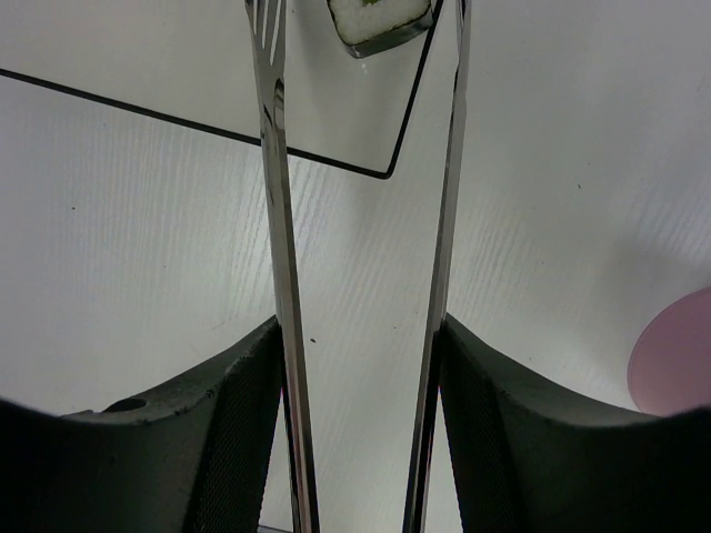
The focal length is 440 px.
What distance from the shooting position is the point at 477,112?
0.23 m

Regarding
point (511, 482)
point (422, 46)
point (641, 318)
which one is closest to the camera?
point (511, 482)

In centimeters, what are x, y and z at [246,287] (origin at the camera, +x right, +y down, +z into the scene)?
(-6.9, 1.1, 26.1)

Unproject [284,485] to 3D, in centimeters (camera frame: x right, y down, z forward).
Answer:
(-5.5, 15.6, 30.9)

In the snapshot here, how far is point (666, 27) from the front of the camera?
0.695 feet

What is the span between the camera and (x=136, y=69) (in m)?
0.22

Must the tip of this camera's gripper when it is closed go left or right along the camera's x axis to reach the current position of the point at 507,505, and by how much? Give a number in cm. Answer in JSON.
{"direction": "right", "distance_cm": 2.8}

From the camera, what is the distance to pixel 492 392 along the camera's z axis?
84 mm

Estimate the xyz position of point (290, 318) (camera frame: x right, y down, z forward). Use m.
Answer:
(-0.044, 0.030, 0.267)

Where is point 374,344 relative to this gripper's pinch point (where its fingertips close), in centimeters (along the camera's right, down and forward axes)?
(1.0, 2.9, 12.3)

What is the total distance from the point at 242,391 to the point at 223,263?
17.3 centimetres

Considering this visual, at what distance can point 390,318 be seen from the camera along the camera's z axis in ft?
0.87

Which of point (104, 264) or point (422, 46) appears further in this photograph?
point (104, 264)

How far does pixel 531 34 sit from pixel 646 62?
2.38 inches

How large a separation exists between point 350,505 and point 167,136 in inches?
10.83

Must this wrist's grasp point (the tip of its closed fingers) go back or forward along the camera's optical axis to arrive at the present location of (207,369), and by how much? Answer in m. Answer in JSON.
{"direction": "back", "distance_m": 0.053}

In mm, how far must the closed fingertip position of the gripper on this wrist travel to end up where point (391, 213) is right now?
109

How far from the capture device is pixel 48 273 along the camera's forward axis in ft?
0.86

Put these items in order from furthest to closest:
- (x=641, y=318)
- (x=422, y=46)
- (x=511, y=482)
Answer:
(x=641, y=318)
(x=422, y=46)
(x=511, y=482)

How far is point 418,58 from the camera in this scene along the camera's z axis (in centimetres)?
21.6

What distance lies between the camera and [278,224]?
249 millimetres

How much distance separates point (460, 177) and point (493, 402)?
0.572 ft

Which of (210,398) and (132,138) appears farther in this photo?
(132,138)

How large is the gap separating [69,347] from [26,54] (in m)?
0.17

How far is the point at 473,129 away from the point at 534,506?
19.9cm

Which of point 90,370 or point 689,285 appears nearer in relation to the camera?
point 689,285

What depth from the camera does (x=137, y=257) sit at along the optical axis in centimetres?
25.6
